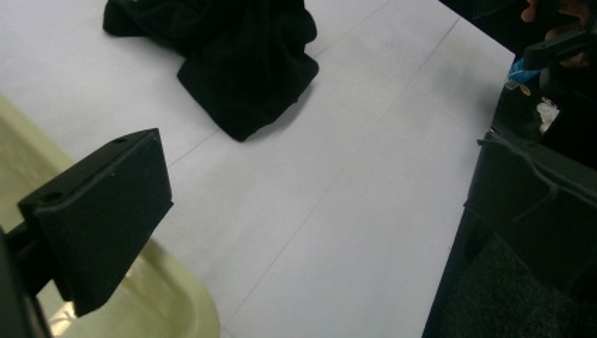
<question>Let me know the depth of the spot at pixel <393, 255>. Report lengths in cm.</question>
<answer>22.7 centimeters.</answer>
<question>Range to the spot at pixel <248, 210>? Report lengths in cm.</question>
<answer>20.4 centimeters.</answer>
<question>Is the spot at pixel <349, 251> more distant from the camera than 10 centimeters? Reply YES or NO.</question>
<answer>YES.</answer>
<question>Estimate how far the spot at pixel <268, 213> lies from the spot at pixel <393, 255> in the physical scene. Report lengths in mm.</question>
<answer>99 millimeters.</answer>
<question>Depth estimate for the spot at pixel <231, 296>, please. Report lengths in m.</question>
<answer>0.174 meters.</answer>
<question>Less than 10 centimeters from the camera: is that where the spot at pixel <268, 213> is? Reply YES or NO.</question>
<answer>NO.</answer>
